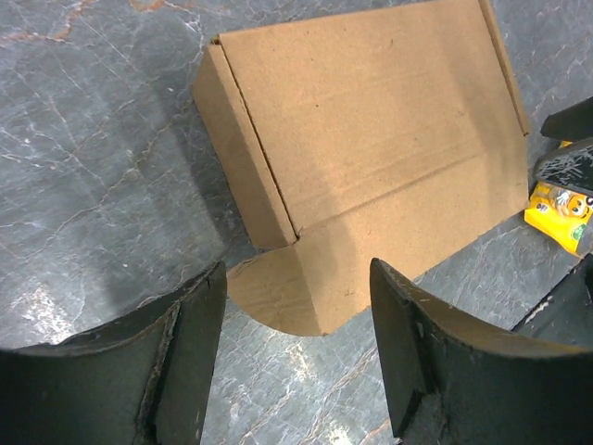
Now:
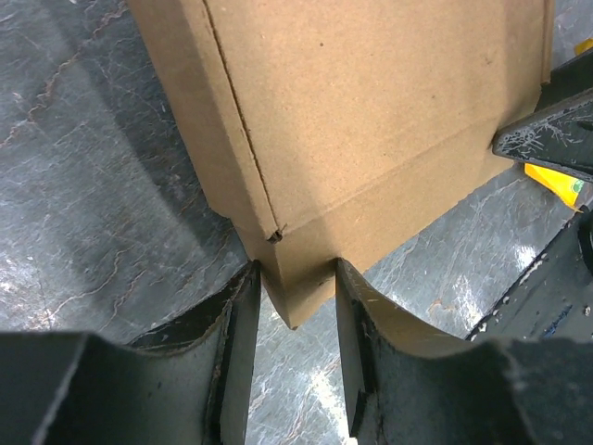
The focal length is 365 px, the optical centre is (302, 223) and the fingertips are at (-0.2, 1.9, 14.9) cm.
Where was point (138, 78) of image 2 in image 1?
[208, 139]
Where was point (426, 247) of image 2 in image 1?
[432, 281]
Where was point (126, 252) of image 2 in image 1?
[190, 266]
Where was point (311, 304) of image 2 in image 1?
[339, 314]
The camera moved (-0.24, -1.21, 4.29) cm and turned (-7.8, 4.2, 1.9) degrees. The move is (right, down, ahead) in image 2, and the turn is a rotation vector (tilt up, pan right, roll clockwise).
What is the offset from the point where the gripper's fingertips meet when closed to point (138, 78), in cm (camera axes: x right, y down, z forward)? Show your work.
Same point in image 1: (208, 139)
Lens distortion: small
With the camera's turn undone = (208, 139) rotated by (7.8, -4.2, -1.9) degrees = (170, 86)
Parallax in x = 170 - 138 = 32 px
Pixels from centre = 170 - 302 = -132 px
Depth = (focal length * move right - pixels from centre * move ahead) / parallax = (365 * (-0.24) - (-132) * 4.29) / 32 = (-87.6 - (-566.28)) / 32 = 478.68 / 32 = 15.0 cm
Right of the camera = (x - centre x) * depth / focal length = (138 - 302) * 15.0 / 365 = -6.7 cm
Down from the camera = (y - centre y) * depth / focal length = (78 - 223) * 15.0 / 365 = -6.0 cm
Offset = (right, down, depth) - fingertips = (-6.7, -6.0, 15.0) - (-0.2, 1.9, 14.9) = (-6.5, -7.9, 0.1) cm
Between the fingers? no
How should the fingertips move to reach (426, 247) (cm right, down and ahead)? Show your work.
Same point in image 1: (432, 281)
Lens distortion: small
With the camera's turn undone = (432, 281) rotated by (7.8, -4.2, -1.9) degrees = (402, 226)
Parallax in x = 402 - 426 = -24 px
Pixels from centre = 402 - 302 = 100 px
Depth = (focal length * move right - pixels from centre * move ahead) / parallax = (365 * (-0.24) - 100 * 4.29) / (-24) = (-87.6 - 429) / (-24) = -516.6 / (-24) = 21.5 cm
Right of the camera = (x - centre x) * depth / focal length = (426 - 302) * 21.5 / 365 = 7.3 cm
Down from the camera = (y - centre y) * depth / focal length = (247 - 223) * 21.5 / 365 = 1.4 cm
Offset = (right, down, depth) - fingertips = (7.3, 1.4, 21.5) - (-0.2, 1.9, 14.9) = (7.5, -0.5, 6.6) cm
Between the fingers? no
